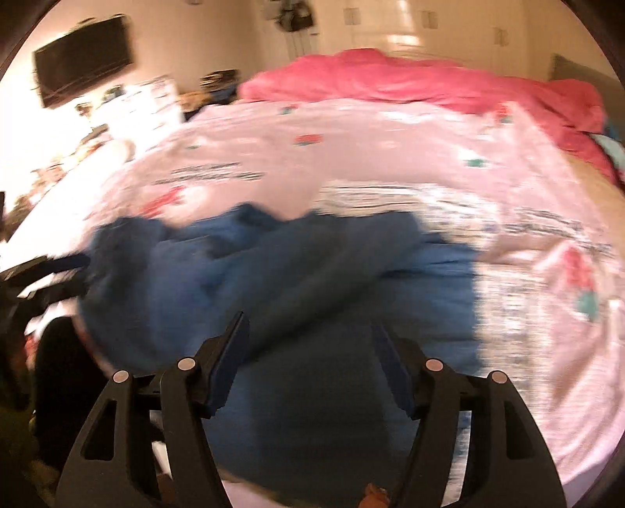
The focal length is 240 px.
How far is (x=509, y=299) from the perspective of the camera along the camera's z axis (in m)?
0.144

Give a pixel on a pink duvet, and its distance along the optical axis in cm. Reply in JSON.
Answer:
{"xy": [410, 78], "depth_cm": 57.0}

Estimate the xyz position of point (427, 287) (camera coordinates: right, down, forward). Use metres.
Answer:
(0.090, 0.023, 0.166)

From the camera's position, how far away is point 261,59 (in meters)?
2.470

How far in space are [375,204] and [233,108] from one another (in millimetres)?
730

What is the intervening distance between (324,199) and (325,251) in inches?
4.34

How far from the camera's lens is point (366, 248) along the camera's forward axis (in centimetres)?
18.9

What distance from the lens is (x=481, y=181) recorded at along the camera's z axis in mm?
267

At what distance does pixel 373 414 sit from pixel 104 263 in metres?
0.299

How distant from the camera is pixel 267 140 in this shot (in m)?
0.443

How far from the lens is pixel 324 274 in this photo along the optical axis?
176 millimetres

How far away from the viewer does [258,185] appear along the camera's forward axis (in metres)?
0.326

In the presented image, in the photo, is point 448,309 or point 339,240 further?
point 339,240

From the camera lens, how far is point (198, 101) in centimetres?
137.4

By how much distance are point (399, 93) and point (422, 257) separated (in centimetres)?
69.9

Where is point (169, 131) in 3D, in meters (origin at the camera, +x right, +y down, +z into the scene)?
(-0.965, -0.867, 1.269)

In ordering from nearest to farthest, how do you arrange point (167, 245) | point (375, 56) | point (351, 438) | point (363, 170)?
point (351, 438), point (167, 245), point (363, 170), point (375, 56)

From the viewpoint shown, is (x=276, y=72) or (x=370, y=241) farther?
(x=276, y=72)
